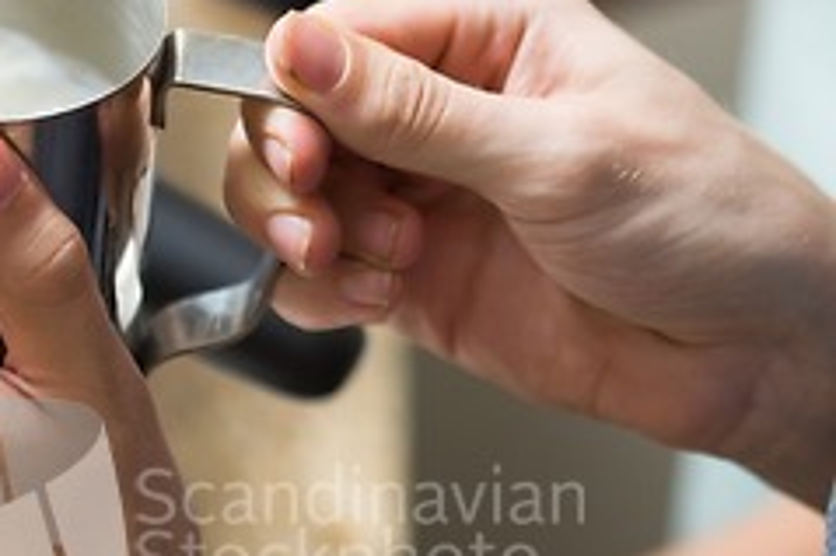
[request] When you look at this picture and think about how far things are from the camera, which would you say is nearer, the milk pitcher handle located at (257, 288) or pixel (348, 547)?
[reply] I'd say the milk pitcher handle located at (257, 288).
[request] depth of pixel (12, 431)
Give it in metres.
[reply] That's 0.758m.
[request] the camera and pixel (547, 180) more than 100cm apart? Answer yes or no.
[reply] no
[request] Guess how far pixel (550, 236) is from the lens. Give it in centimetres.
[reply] I'd say 86.7cm.
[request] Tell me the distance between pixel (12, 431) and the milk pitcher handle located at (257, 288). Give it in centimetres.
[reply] Roughly 10.9cm.
